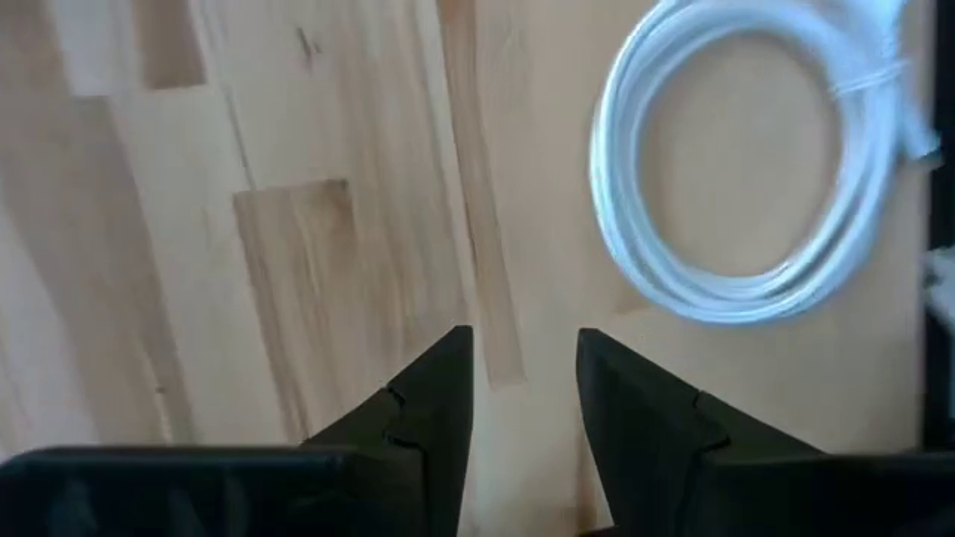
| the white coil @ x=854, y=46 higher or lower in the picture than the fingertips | higher |
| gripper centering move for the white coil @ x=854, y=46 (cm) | right: 16.9, up: 7.9 |
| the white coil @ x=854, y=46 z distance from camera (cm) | 23.0 |
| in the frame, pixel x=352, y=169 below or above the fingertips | above |
